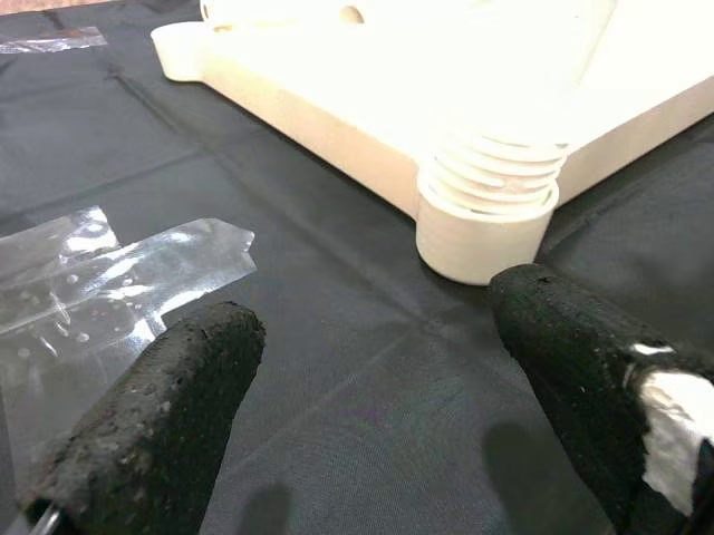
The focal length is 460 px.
depth of the surface at (151,18)
[cm] A rough figure will do. Number only.

53

depth of the surface at (31,70)
[cm] A rough figure will do. Number only.

41

depth of the surface at (35,268)
[cm] A rough figure will do. Number only.

22

depth of the surface at (39,171)
[cm] A rough figure will do. Number only.

28

